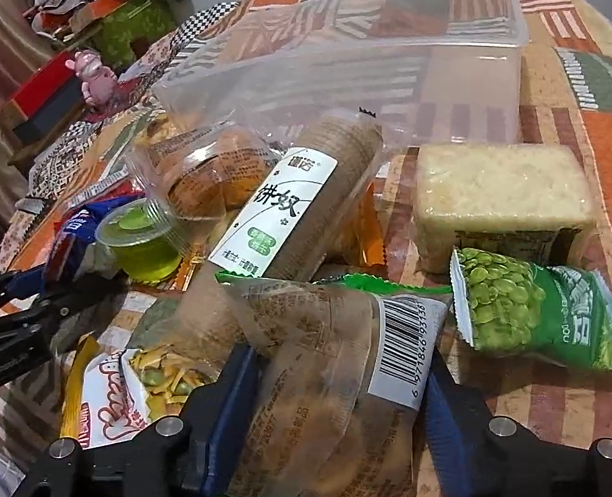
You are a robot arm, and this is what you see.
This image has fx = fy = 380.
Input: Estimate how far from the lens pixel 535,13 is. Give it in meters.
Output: 0.429
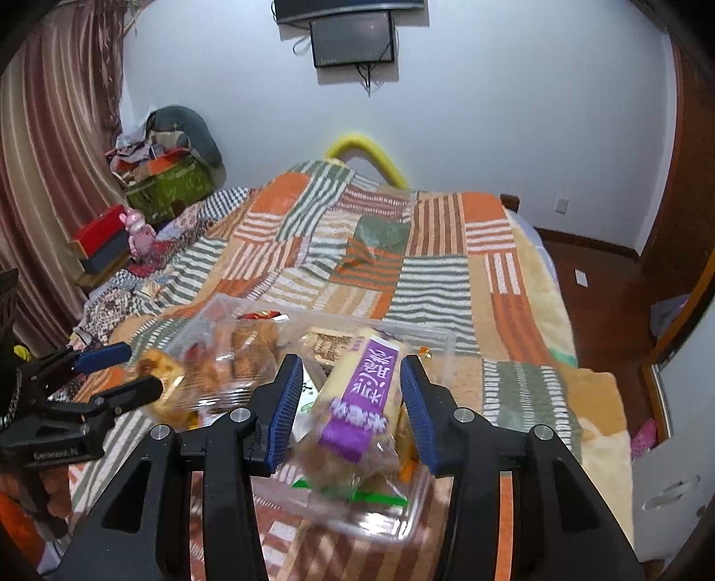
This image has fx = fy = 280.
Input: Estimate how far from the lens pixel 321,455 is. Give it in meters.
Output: 0.125
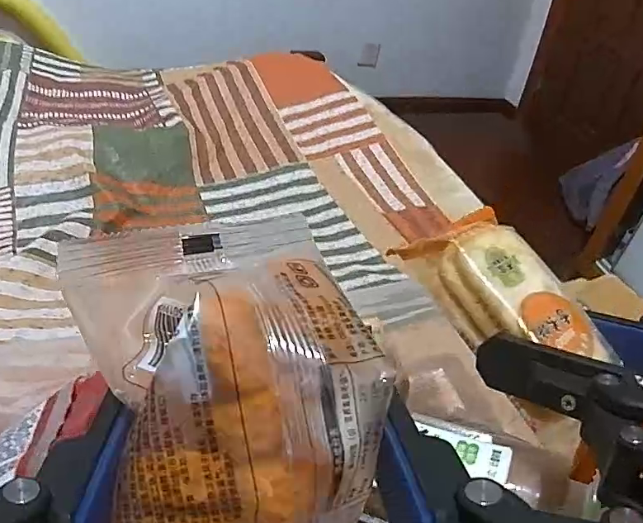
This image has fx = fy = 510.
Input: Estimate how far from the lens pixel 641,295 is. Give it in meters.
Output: 1.189
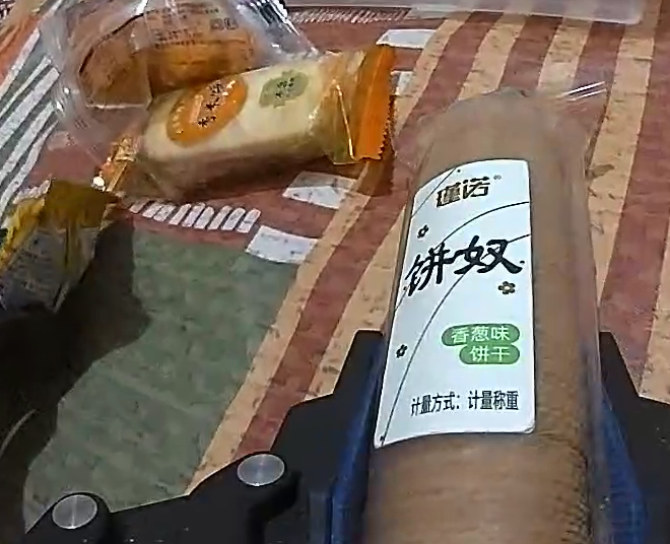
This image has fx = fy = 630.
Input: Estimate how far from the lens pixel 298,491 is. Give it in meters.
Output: 0.084
